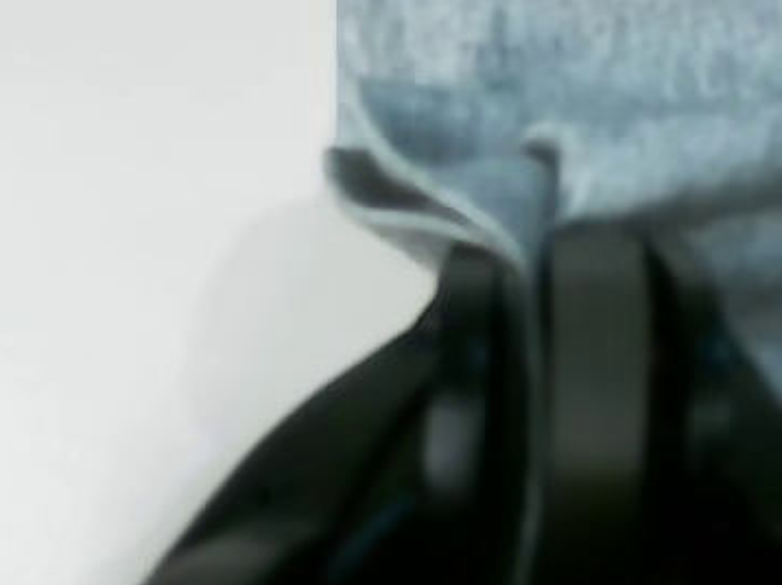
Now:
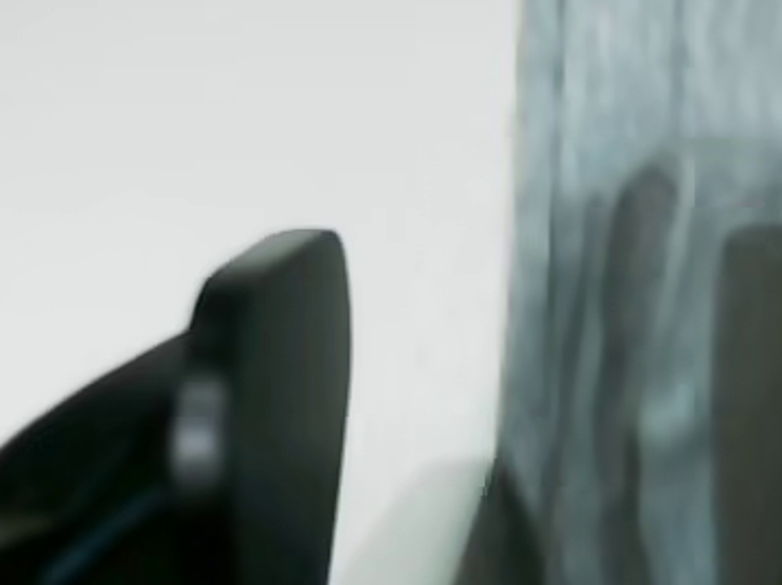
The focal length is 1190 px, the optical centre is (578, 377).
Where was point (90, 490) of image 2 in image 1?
on the gripper
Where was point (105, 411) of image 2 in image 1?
on the gripper
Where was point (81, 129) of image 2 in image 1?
out of view
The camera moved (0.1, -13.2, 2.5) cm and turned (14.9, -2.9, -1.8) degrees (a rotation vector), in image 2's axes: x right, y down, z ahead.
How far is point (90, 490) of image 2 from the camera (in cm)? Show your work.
Same point in image 1: it moves with the camera, so can't triangulate
Estimated depth ≈ 8.1 cm
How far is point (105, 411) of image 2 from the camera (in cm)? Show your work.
Same point in image 1: it moves with the camera, so can't triangulate
Estimated depth ≈ 8.9 cm
